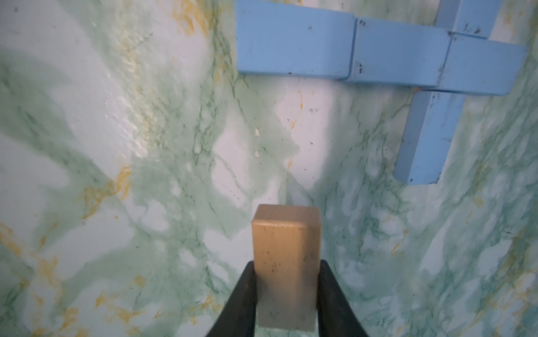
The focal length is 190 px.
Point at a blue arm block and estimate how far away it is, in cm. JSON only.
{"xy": [482, 65], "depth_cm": 12.1}
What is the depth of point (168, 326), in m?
0.154
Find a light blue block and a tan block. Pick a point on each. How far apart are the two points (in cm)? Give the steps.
Light blue block: pixel (436, 109), depth ≈ 12.4 cm
Tan block: pixel (286, 227), depth ≈ 7.4 cm
Difference in the image plane ≈ 11.5 cm
Depth difference = 12.4 - 7.4 = 5.0 cm
Distance = √(difference in the image plane² + depth difference²) = √(11.5² + 5.0²) = 12.5 cm
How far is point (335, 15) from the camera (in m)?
0.096
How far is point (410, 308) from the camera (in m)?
0.222
